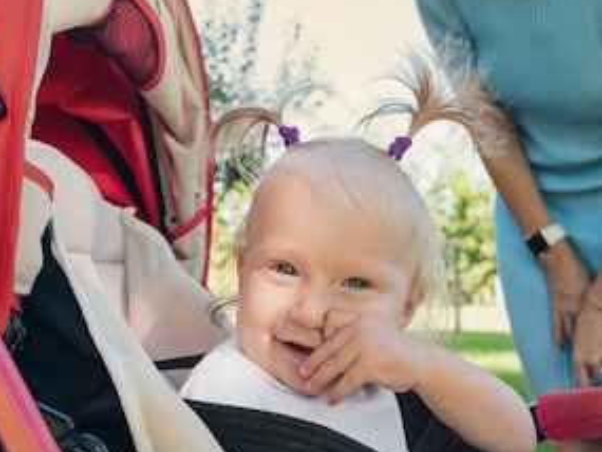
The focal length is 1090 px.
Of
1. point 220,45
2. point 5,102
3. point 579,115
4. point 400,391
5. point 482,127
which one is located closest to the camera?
point 5,102

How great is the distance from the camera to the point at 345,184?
1.69 metres

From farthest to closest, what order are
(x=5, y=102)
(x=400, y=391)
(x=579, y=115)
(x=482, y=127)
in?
1. (x=579, y=115)
2. (x=482, y=127)
3. (x=400, y=391)
4. (x=5, y=102)

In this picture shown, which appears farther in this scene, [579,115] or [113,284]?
[579,115]

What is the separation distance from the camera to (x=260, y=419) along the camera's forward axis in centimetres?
145

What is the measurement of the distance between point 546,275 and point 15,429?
5.84ft

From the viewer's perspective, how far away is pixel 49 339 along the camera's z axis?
4.63 ft

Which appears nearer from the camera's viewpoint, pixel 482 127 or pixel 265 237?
pixel 265 237

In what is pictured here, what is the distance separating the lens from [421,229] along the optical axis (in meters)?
1.77

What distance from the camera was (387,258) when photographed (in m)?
1.69

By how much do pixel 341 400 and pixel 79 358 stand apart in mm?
423

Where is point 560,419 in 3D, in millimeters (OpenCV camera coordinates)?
(426, 316, 1818)

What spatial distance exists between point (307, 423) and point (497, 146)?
1.22m

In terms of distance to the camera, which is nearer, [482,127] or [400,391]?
[400,391]

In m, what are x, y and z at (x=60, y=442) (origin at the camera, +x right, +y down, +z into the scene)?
(-0.29, 0.26, 1.32)

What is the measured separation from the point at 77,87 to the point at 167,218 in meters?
0.33

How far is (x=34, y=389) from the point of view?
1.41m

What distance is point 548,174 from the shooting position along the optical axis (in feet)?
8.83

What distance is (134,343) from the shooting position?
1.45m

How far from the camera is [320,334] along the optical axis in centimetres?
163

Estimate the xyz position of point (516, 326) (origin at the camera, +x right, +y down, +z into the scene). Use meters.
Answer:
(0.55, 0.26, 2.82)

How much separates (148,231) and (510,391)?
2.22ft

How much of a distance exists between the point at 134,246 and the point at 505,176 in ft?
3.53
